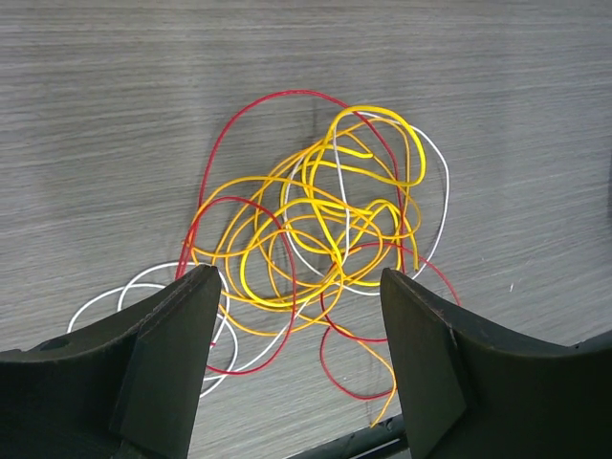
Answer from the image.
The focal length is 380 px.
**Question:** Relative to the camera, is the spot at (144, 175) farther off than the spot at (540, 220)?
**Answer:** No.

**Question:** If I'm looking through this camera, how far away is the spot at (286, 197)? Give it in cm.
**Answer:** 26.6 cm.

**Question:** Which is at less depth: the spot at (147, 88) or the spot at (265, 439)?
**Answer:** The spot at (147, 88).

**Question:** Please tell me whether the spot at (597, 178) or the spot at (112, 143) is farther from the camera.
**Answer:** The spot at (597, 178).

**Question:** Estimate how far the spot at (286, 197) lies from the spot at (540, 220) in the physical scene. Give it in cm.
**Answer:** 26.9 cm.

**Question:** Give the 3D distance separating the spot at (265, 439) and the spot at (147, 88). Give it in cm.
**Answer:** 27.3 cm.

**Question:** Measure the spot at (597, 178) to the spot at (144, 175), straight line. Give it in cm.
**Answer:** 43.6 cm.

